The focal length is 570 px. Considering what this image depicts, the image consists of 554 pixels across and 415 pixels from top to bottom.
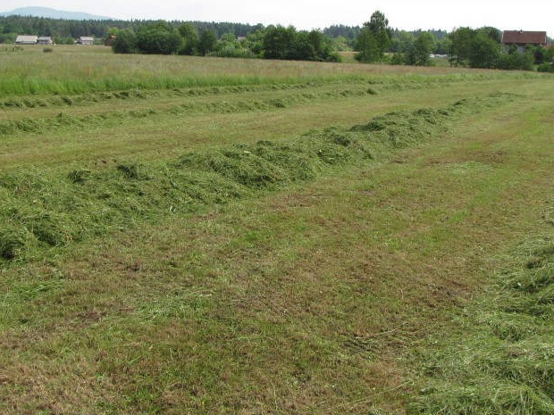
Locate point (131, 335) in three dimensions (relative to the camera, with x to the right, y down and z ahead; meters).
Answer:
(-1.08, 0.94, 4.33)

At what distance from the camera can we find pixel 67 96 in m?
17.9

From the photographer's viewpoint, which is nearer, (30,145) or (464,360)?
(464,360)

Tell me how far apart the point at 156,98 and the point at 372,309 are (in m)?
15.8

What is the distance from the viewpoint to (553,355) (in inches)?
155

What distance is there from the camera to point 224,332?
174 inches

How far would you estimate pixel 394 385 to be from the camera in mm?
3813

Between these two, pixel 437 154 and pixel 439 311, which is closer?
pixel 439 311

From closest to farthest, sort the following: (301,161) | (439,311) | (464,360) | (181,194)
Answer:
(464,360)
(439,311)
(181,194)
(301,161)

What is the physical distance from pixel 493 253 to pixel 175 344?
3.77 m

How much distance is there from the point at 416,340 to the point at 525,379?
2.83 ft

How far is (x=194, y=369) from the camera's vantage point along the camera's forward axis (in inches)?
154

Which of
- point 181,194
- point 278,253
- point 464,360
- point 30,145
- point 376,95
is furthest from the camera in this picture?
point 376,95

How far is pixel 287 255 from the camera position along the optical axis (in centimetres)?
600

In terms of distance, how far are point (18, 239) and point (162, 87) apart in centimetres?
1679

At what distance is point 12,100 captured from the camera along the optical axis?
16.7m

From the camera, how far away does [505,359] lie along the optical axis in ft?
13.0

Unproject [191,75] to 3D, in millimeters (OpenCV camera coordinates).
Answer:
(-3586, -5557, 23743)

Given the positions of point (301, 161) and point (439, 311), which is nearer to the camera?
point (439, 311)

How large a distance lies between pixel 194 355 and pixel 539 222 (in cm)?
524

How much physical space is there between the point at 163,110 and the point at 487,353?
14.0 m

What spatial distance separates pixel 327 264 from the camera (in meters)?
5.81

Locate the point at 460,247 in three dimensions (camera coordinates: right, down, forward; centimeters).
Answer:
(204, 44, 646)
